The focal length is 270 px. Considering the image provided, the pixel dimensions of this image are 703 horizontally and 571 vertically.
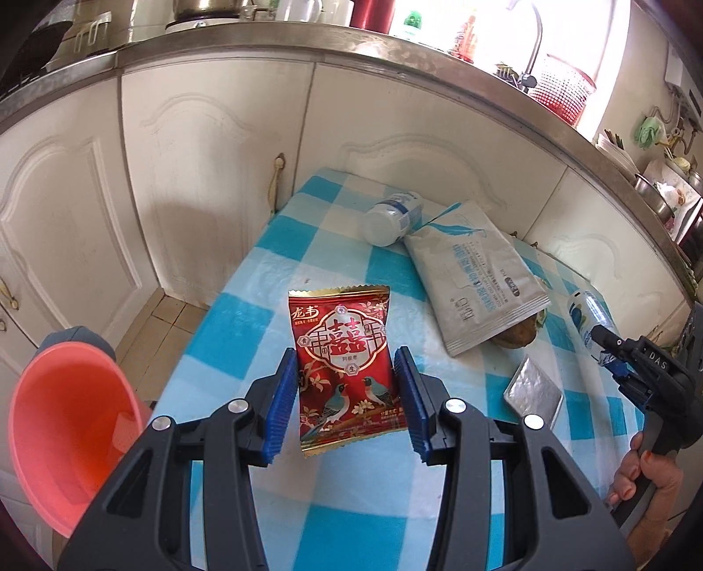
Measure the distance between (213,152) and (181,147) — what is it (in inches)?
3.00

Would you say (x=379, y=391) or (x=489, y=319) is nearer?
(x=379, y=391)

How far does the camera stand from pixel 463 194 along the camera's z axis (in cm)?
36.8

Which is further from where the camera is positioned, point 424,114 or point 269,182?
point 269,182

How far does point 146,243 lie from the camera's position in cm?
57.8

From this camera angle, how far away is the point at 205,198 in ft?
1.479

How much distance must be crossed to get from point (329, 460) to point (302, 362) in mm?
62

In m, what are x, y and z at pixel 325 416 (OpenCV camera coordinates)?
(-0.009, 0.055, 0.106)

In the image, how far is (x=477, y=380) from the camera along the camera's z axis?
0.599 feet

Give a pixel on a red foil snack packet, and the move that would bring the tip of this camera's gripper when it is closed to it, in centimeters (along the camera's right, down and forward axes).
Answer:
(347, 368), offset (0.0, 0.1, -1.7)

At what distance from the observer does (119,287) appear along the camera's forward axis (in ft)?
1.675

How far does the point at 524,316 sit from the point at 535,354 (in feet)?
0.251

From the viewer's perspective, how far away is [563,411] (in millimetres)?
174

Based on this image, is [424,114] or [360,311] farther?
[424,114]

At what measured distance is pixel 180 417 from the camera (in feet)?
0.383

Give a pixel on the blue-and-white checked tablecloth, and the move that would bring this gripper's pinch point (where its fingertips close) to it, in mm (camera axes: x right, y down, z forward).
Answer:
(246, 316), offset (-69, -15, 45)

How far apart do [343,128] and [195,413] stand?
1.214 ft

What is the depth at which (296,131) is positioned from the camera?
34.3cm

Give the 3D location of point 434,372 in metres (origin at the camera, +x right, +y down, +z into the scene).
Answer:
(0.062, 0.061, 0.180)
